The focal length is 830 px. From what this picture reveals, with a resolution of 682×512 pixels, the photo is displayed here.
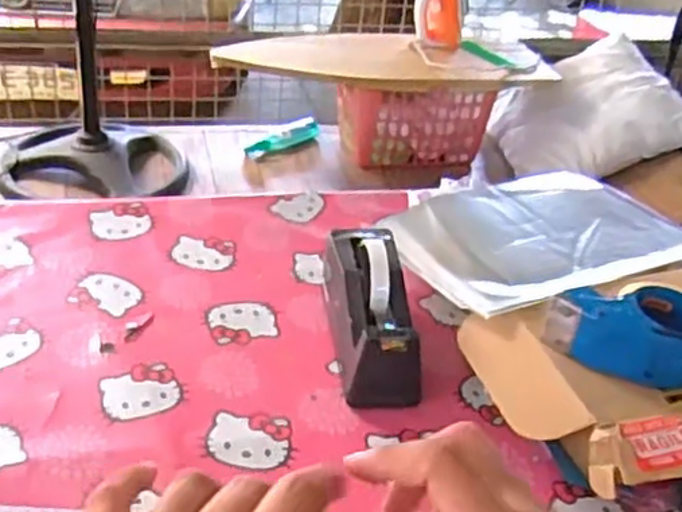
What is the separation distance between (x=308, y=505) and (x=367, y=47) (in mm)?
1753

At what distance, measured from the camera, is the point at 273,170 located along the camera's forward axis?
1.936m

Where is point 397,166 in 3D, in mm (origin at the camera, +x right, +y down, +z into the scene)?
(135, -213, 1976)

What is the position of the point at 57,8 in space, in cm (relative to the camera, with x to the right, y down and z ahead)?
(-64.6, -56.2, 189.1)

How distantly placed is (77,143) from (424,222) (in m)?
1.075

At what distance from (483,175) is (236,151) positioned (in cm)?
61.5

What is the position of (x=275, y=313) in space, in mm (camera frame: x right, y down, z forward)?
(-76, 66, 962)

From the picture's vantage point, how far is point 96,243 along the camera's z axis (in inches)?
40.62

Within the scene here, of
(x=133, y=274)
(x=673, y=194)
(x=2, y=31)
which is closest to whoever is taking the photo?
(x=133, y=274)

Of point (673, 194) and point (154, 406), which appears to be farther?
point (673, 194)

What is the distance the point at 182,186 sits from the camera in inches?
72.59

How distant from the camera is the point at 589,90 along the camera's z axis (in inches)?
80.72

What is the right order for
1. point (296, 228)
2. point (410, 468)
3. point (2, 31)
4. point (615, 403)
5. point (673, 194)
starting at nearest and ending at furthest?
point (410, 468), point (615, 403), point (296, 228), point (673, 194), point (2, 31)

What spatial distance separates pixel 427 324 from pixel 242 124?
4.206 feet

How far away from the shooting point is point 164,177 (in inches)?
72.51

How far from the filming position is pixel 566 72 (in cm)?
207.3

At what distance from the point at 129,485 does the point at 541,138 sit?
1.880m

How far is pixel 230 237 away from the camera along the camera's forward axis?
3.522 ft

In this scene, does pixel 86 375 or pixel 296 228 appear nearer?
pixel 86 375

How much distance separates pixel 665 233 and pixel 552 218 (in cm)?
15.6

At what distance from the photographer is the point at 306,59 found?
1.903 metres

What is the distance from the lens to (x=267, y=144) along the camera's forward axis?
1.971 m

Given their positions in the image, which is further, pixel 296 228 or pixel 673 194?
pixel 673 194
